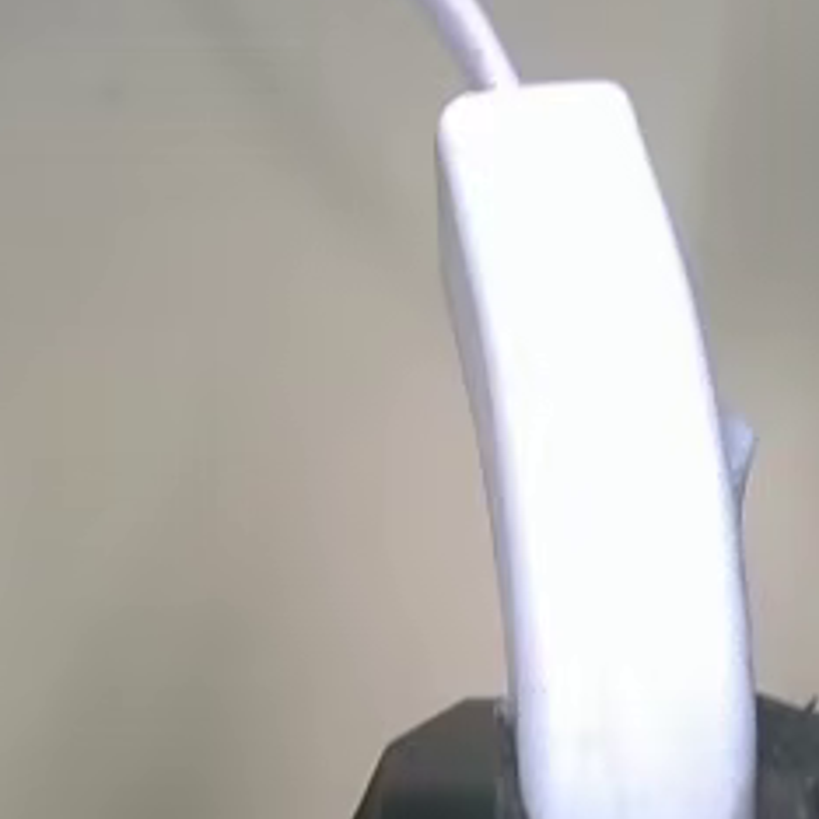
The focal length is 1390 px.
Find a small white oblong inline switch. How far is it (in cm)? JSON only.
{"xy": [568, 278], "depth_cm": 8.7}
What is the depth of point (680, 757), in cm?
7.8
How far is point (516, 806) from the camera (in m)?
0.079
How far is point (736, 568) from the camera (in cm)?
8.3
